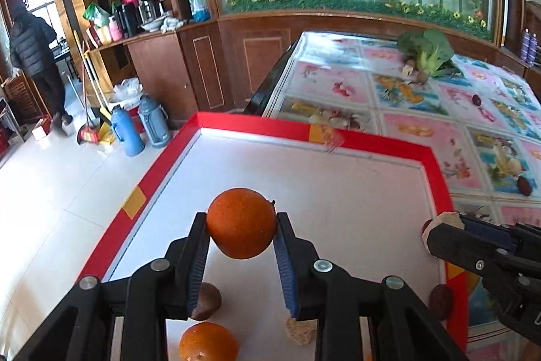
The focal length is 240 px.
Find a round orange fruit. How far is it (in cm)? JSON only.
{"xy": [241, 218], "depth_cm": 10.0}
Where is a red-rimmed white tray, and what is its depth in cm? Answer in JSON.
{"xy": [361, 201], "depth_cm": 18.7}
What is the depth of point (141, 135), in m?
1.699
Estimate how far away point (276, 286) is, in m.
0.143
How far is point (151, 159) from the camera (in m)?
1.534
